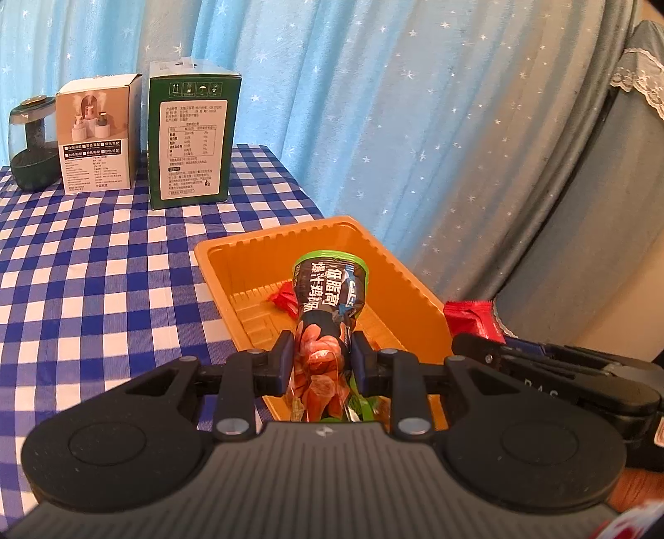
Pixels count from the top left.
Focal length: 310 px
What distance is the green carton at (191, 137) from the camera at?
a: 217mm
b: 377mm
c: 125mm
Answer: b
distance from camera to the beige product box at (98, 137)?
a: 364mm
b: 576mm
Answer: a
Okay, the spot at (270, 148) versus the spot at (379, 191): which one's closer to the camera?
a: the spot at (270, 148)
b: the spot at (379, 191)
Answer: a
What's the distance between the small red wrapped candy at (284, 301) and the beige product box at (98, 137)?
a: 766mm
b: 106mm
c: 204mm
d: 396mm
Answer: d
